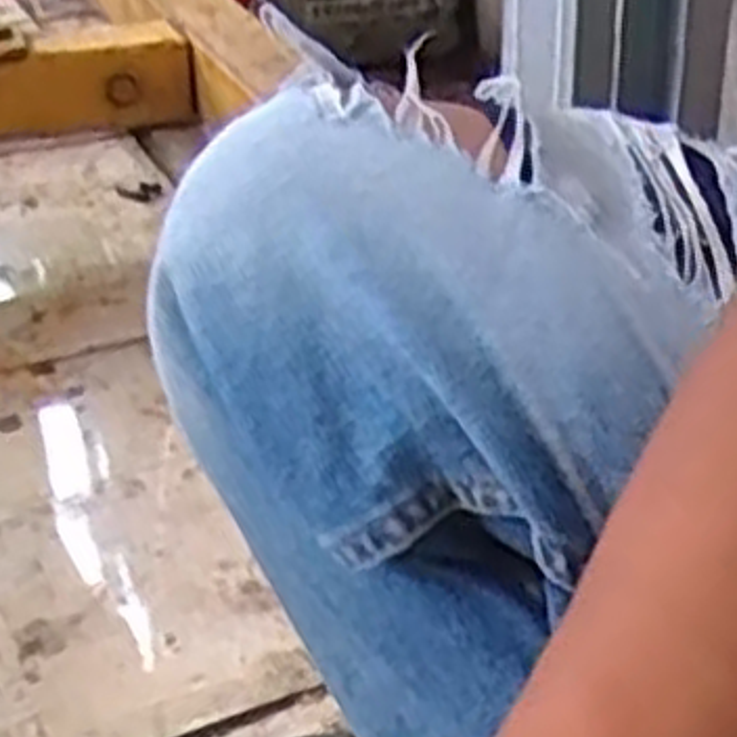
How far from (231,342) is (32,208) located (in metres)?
0.950

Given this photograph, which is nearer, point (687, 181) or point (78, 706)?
point (687, 181)

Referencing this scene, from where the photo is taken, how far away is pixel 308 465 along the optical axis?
38.5 cm

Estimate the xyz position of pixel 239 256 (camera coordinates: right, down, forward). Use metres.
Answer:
(-0.035, -0.031, 0.395)

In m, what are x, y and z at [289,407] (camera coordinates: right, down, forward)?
(-0.021, 0.010, 0.387)

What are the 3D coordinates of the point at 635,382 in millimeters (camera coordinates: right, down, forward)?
(71, 4, 373)

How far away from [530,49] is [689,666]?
2.045 feet

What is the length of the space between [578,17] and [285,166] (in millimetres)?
458

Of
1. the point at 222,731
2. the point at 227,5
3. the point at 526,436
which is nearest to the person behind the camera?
the point at 526,436

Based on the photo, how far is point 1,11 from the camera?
169.4 cm

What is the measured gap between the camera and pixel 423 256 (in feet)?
1.267

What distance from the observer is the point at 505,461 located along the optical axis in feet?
1.200

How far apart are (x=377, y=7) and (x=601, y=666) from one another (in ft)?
4.576

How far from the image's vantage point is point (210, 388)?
0.410m

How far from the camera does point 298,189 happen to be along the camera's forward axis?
1.297 feet

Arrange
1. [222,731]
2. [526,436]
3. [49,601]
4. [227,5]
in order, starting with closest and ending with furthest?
[526,436]
[222,731]
[49,601]
[227,5]

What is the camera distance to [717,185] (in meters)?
0.401

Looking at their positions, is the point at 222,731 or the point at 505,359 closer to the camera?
the point at 505,359

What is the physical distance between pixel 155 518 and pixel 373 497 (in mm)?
567

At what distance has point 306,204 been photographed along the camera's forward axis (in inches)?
15.49

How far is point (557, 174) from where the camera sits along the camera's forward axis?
390mm

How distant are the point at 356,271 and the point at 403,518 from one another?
0.222 feet

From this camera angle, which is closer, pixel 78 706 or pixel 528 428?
pixel 528 428
